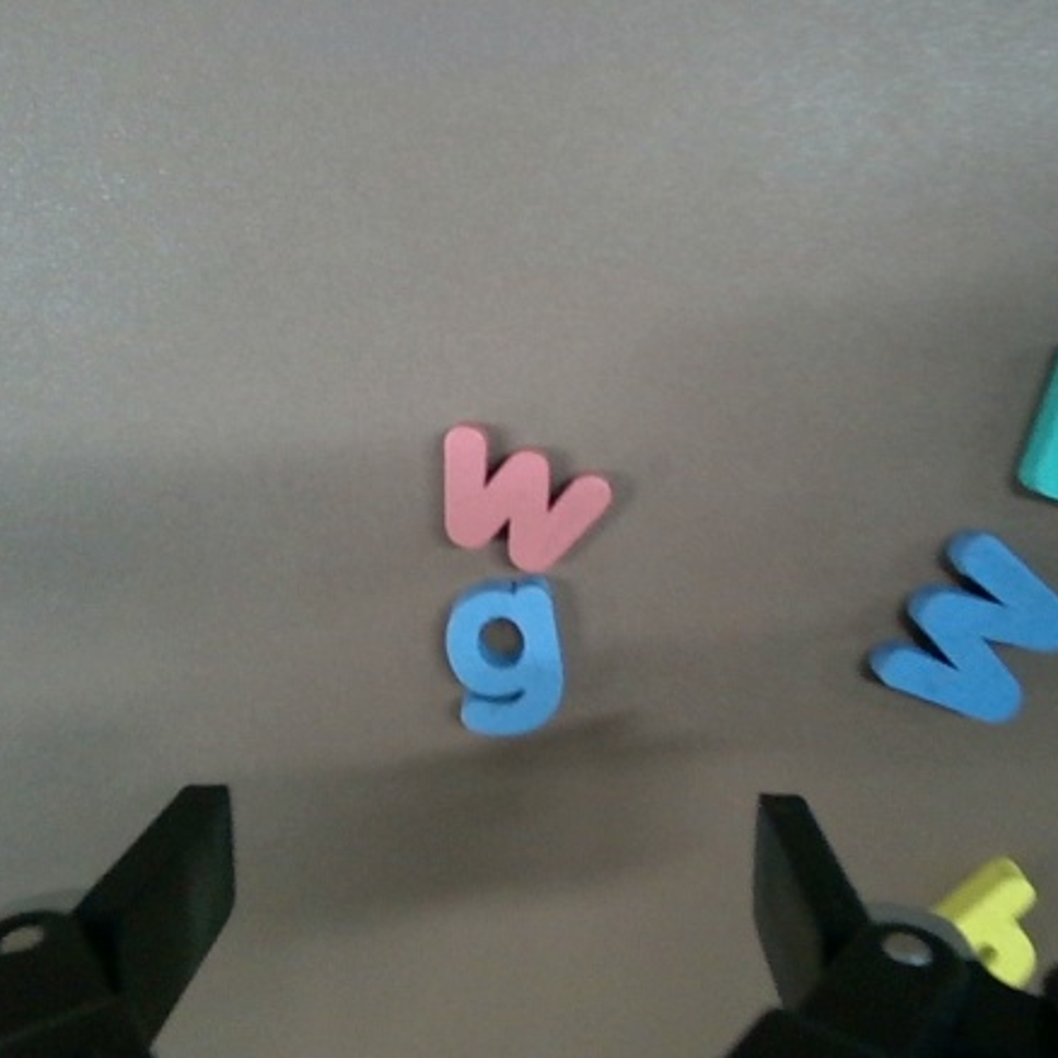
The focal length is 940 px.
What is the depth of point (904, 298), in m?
0.194
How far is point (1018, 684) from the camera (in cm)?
19.9
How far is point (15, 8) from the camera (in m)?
0.180
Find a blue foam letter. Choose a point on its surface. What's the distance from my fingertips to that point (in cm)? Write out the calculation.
Where the fingertips would meet: at (494, 842), depth ≈ 16.4 cm
Blue foam letter: at (1025, 612), depth ≈ 19.6 cm
Ahead = object depth - fingertip depth = 19.6 - 16.4 = 3.2 cm
Right of the fingertips ≈ 11.0 cm
Down from the fingertips ≈ -3.6 cm
Straight-line distance = √(ahead² + right² + down²) = √(3.2² + 11.0² + (-3.6)²) = 12.0 cm
